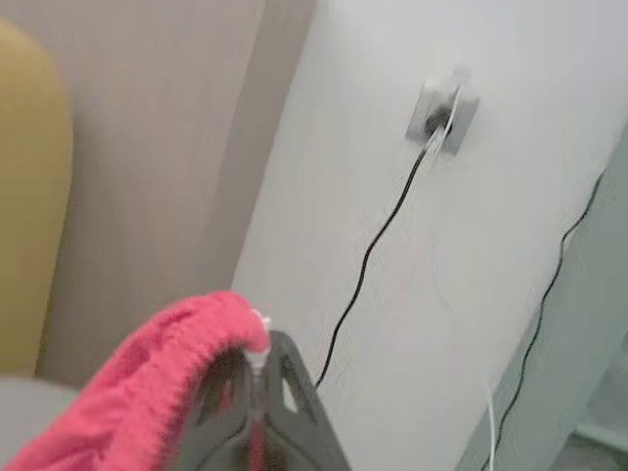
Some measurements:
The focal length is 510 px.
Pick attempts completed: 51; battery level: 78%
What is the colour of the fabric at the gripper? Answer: Pinkish red
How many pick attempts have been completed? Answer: 51 pick attempts have been completed.
depth of the socket at pixel (439,112)
I need it in meters. Tell me briefly. Answer: Estimated at 0.876 m.
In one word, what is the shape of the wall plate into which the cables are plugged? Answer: Square
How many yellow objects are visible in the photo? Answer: One yellow object is visible.
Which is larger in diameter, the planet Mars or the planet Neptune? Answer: Neptune is larger in diameter than Mars.
whats closer to the camera the point at (483,300) or the point at (230,122)
Answer in a sentence. Answer: It's the point at (230,122).
What distance is the point at (418,380) from the camera at (meters)? Tell me briefly. Answer: Looks like 0.940 m.
